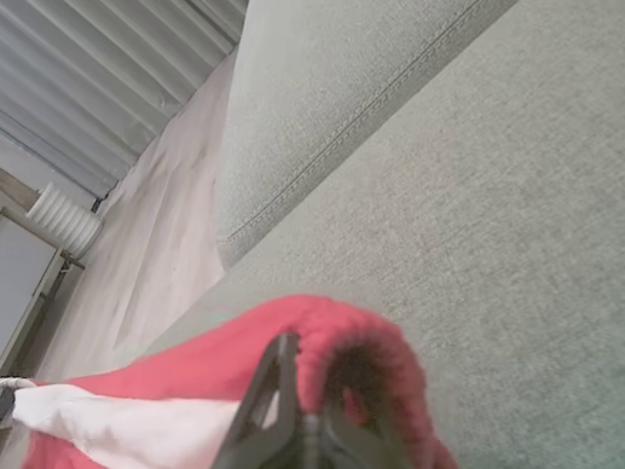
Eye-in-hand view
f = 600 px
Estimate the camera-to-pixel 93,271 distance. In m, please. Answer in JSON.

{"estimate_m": 2.81}

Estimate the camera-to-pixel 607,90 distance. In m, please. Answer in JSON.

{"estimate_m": 0.18}

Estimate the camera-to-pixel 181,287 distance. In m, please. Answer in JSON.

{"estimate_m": 1.67}

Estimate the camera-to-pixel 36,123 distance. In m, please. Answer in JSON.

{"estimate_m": 3.79}

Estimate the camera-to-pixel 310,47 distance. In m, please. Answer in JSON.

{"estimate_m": 0.57}

